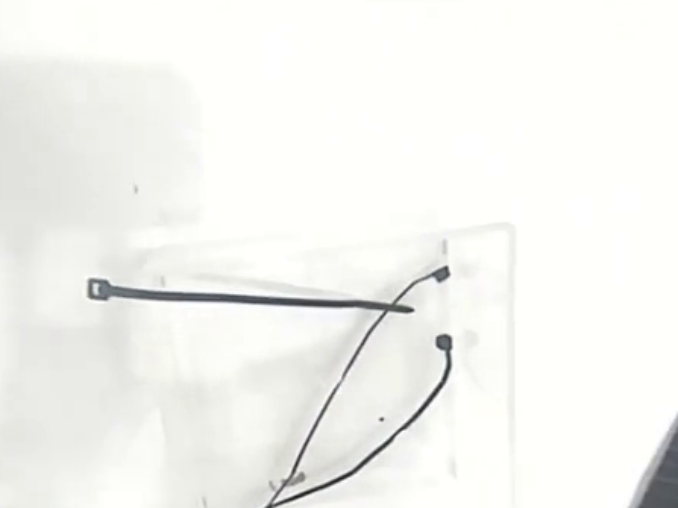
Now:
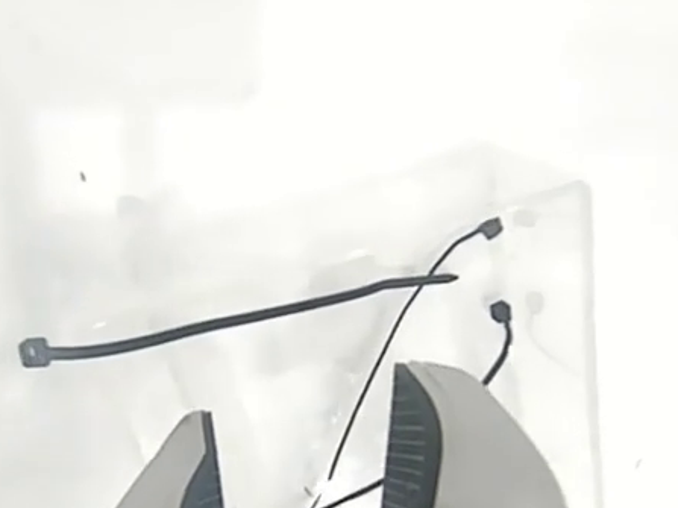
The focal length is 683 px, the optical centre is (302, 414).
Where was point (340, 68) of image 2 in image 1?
[342, 137]
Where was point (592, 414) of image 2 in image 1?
[511, 442]
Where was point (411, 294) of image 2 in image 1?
[377, 318]
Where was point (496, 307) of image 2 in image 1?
[441, 338]
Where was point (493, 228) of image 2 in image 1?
[443, 274]
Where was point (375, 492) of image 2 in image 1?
[328, 491]
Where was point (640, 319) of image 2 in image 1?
[550, 364]
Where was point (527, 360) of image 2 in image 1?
[461, 384]
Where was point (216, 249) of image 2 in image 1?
[228, 257]
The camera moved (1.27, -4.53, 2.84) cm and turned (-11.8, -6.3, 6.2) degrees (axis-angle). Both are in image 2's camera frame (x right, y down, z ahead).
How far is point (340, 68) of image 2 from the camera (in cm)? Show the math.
Match in image 1: (342, 137)
Lens distortion: small
Without the rotation = (342, 137) rotated by (11.8, 6.3, -6.2) degrees = (385, -56)
Disparity in y = -56 - 68 = -124 px
Pixels from centre = -56 - 414 = -470 px
Depth = (focal length * move down - pixels from centre * move ahead) / disparity = (683 * (-4.53) - (-470) * 2.84) / (-124) = (-3093.99 - (-1334.8)) / (-124) = -1759.19 / (-124) = 14.2 cm
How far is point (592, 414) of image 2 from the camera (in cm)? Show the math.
Match in image 1: (511, 442)
Lens distortion: small
Without the rotation = (511, 442) rotated by (11.8, 6.3, -6.2) degrees = (595, 270)
Disparity in y = 270 - 414 = -144 px
Pixels from centre = 270 - 414 = -144 px
Depth = (focal length * move down - pixels from centre * move ahead) / disparity = (683 * (-4.53) - (-144) * 2.84) / (-144) = (-3093.99 - (-408.96)) / (-144) = -2685.03 / (-144) = 18.6 cm
